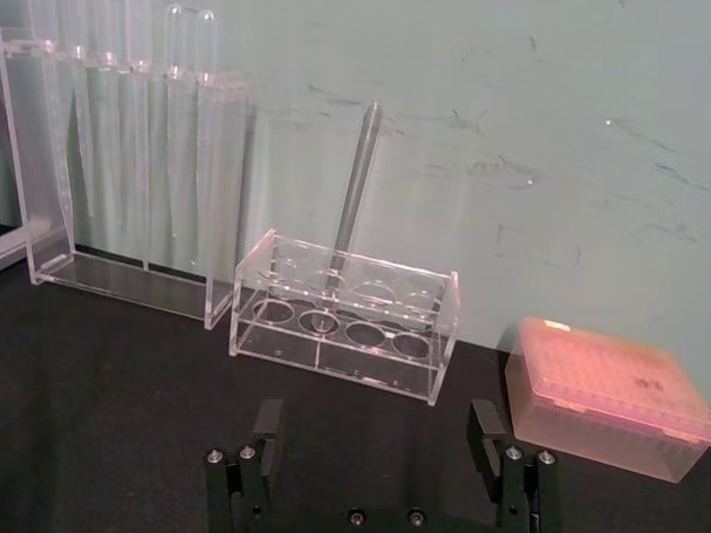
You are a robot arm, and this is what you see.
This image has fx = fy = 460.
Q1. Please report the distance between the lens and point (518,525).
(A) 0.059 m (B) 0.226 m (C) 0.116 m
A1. C

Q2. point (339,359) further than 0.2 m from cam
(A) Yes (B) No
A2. A

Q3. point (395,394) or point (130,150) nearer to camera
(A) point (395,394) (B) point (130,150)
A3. A

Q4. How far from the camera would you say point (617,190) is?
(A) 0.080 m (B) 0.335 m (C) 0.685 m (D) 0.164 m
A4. B

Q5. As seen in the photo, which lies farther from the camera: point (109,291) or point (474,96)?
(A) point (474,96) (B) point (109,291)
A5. B

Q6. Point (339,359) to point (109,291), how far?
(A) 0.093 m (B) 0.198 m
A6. B

